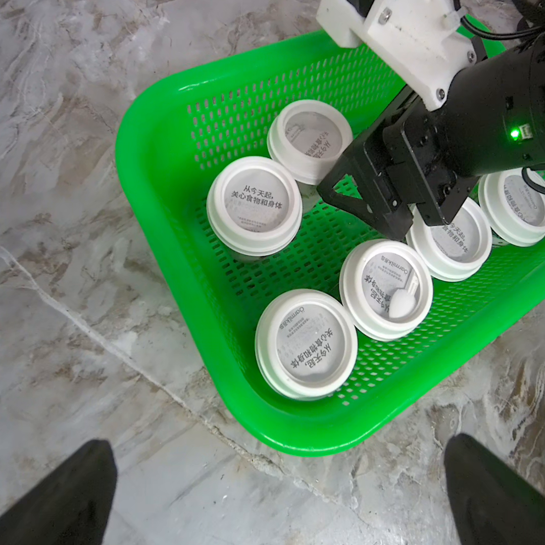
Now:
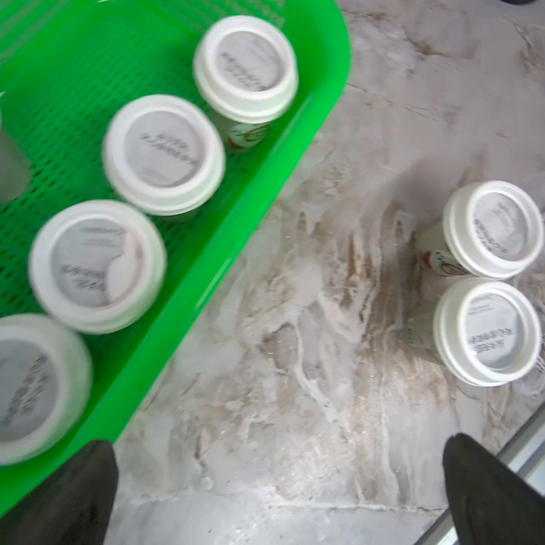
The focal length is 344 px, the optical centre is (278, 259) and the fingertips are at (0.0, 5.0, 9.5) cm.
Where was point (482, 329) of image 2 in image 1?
out of view
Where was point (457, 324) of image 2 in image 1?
out of view
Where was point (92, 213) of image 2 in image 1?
[399, 250]
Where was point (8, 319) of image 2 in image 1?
[321, 294]
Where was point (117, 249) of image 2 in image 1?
[402, 283]
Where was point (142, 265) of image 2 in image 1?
[416, 304]
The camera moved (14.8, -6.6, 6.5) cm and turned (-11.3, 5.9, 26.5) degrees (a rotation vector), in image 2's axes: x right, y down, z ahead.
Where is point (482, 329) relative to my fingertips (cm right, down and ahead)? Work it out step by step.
Same point in image 1: out of view, so can't triangulate
Estimated depth ≈ 24.2 cm
Right of the camera ≈ 14.3 cm
Down from the camera ≈ 4.6 cm
From the fingertips = (right, down, depth) − fingertips = (14.3, 4.6, 24.2) − (0.0, 5.0, 9.5) = (14.3, -0.4, 14.7) cm
Between the fingers? no
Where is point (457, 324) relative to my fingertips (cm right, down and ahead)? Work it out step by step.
Same point in image 1: out of view, so can't triangulate
Estimated depth ≈ 23.1 cm
Right of the camera ≈ 12.1 cm
Down from the camera ≈ 4.1 cm
From the fingertips = (right, down, depth) − fingertips = (12.1, 4.1, 23.1) − (0.0, 5.0, 9.5) = (12.1, -0.9, 13.6) cm
Between the fingers? no
